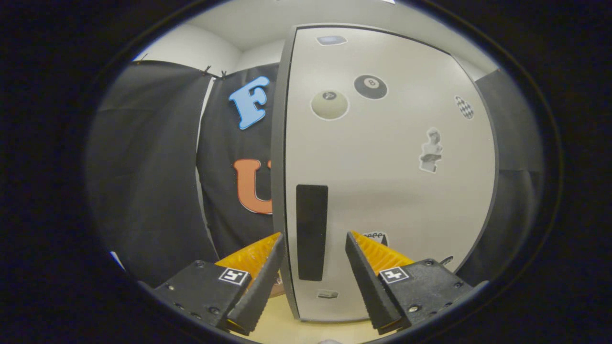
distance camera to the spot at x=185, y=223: 60.8 centimetres
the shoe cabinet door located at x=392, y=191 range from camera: 17.2 centimetres
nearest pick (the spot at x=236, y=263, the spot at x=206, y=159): the spot at x=236, y=263
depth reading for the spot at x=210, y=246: 72.9 centimetres
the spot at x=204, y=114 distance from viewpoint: 74.3 centimetres
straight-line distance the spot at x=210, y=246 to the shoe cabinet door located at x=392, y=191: 107.3 centimetres
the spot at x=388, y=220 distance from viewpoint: 17.2 centimetres
